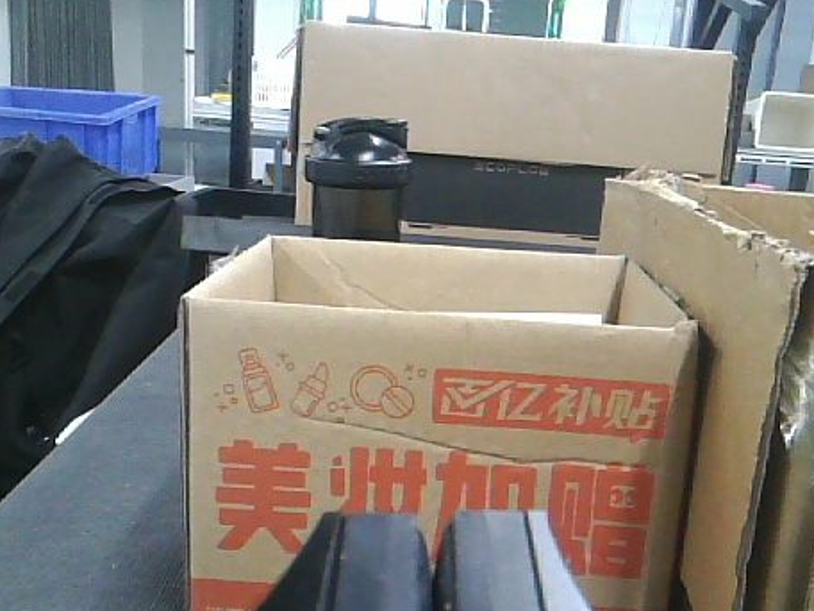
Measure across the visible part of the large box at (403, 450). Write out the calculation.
Real span ≈ 19.0 cm
Endpoints: (186, 437), (683, 468)
Span in the image = √((683 − 186)² + (468 − 437)²) = 498 px
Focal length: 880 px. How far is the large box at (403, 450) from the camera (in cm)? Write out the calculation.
Distance = focal length × real span / span in the image = 880 × 19.0 / 498 = 33.6 cm
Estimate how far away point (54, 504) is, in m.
0.47
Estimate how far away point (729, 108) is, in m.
1.10
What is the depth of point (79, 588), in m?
0.39
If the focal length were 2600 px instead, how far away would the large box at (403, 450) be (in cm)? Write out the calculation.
Distance = focal length × real span / span in the image = 2600 × 19.0 / 498 = 99.2 cm
